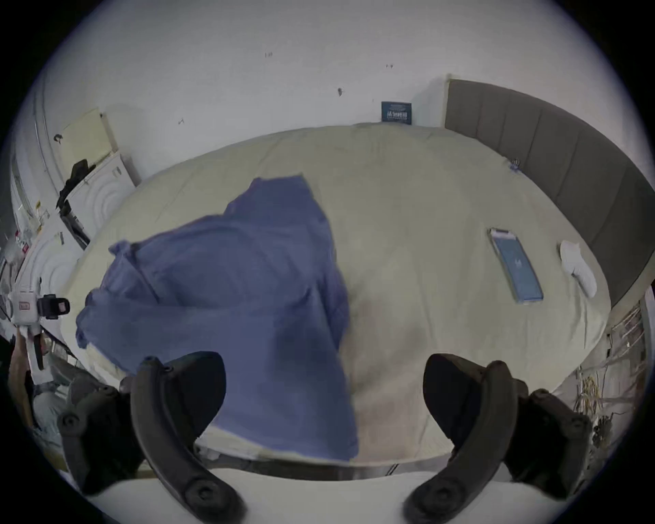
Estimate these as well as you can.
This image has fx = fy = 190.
How much distance separates the camera from the spot at (198, 348)?
1: 14 inches
2: 7 inches
3: 28 inches
2
What distance is the spot at (271, 272) from the camera at?
1: 10 inches
2: 18 inches
1
what depth is the spot at (452, 327) at
1: 22 inches
2: 13 inches
3: 4 inches
4: 7 inches
4
Can you tell how far the spot at (371, 223) is from the camera?
1: 12 inches
2: 7 inches
1
What is the distance between the camera and the spot at (371, 317)?
1: 2 inches
2: 8 inches
3: 4 inches
2
what's the real distance the spot at (198, 348) to the spot at (362, 403)
1: 7 inches
2: 4 inches
3: 13 inches
1
depth check: the spot at (379, 274) beyond the spot at (362, 403)?
1: Yes
2: No
1
